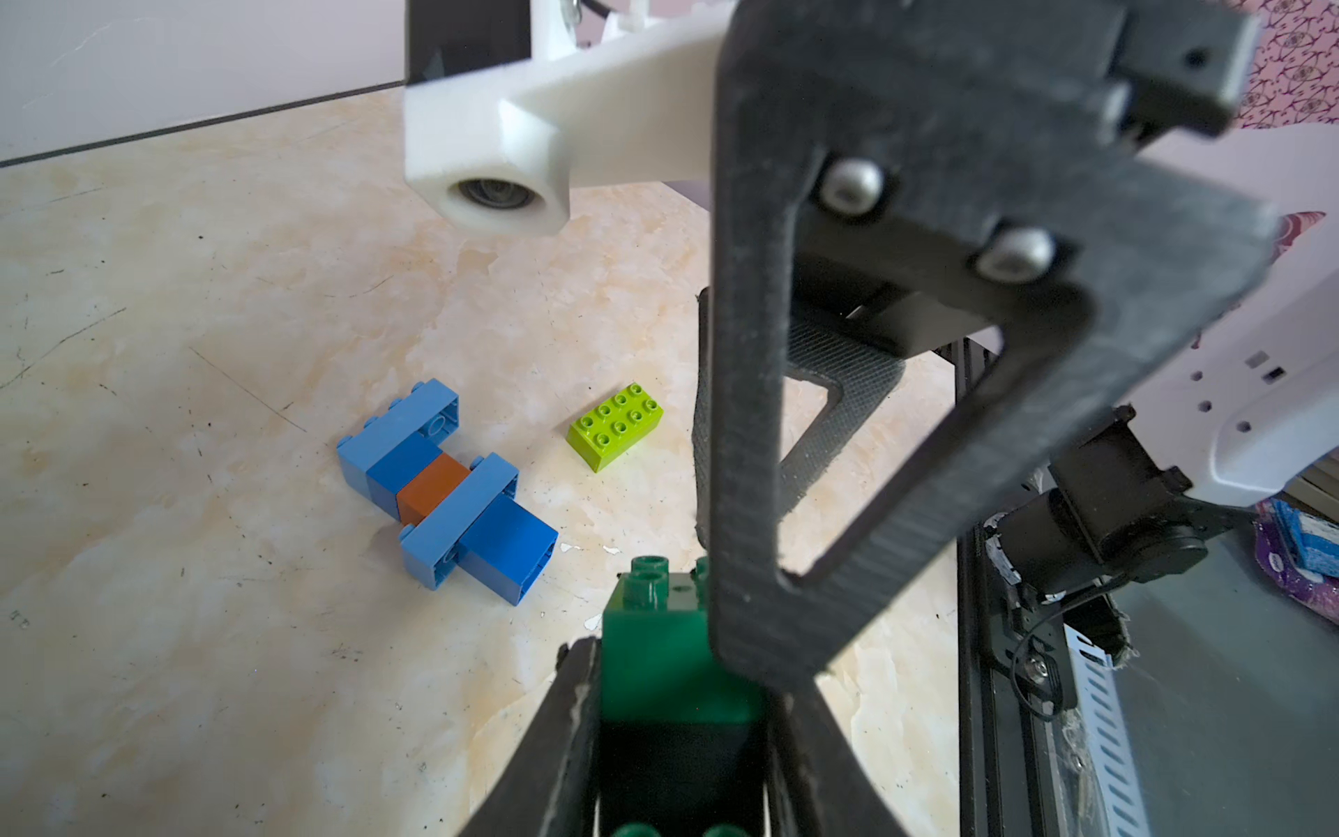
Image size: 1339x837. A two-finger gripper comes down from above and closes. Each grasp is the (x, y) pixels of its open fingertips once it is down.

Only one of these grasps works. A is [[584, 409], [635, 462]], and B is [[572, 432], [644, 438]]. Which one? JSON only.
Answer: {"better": "A", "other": "too_narrow"}

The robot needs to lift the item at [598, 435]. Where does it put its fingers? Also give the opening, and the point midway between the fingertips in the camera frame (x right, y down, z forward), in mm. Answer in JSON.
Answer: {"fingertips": [[590, 405], [642, 458]], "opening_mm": 54, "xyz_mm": [-42, 19, 339]}

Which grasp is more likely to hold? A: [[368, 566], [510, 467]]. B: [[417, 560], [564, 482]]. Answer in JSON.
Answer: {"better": "A", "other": "finger_hits_object"}

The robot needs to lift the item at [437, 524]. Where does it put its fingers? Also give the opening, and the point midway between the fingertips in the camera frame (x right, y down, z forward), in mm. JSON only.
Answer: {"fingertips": [[369, 544], [524, 467]], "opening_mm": 88, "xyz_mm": [-125, 53, 265]}

